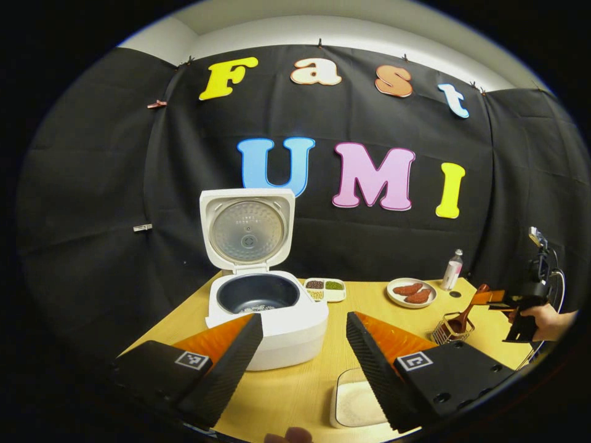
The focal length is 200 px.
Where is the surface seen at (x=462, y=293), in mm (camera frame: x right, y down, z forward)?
(668, 323, 527)

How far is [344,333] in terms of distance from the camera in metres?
0.421

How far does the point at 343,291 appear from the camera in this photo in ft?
2.109

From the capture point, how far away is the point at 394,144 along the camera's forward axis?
683 mm

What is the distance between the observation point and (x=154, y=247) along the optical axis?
0.819 m

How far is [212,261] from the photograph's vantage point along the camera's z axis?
1.565ft

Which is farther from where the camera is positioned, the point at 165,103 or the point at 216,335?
the point at 165,103

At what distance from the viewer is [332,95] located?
26.65 inches

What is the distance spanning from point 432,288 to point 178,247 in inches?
45.06

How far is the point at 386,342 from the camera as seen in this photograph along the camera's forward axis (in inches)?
3.31

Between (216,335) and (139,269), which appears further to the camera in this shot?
(139,269)

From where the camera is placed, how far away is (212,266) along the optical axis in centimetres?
87.0

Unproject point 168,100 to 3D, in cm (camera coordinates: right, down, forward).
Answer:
(-68.5, -74.1, 69.4)

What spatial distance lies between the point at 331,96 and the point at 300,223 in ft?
2.123

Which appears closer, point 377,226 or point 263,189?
point 263,189

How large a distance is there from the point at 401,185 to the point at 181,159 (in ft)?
3.215

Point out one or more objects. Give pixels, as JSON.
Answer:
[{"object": "desk", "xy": [301, 387]}, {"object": "rice cooker", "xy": [268, 307]}]

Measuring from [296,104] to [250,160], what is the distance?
0.336 m
